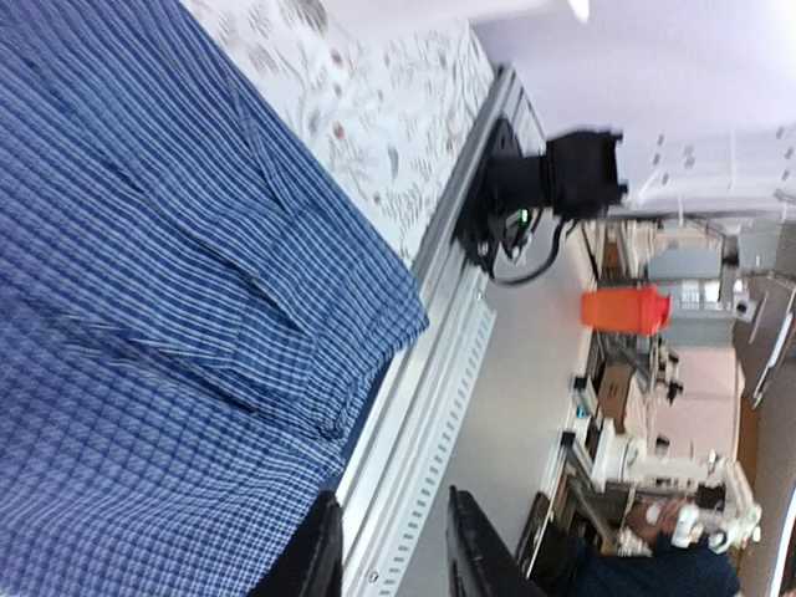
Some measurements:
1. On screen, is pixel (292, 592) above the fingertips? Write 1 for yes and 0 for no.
0
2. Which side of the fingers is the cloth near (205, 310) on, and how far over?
Left: 9.0 cm
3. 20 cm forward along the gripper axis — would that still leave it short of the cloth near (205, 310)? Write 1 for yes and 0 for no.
0
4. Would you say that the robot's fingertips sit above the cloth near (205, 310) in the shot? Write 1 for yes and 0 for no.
0
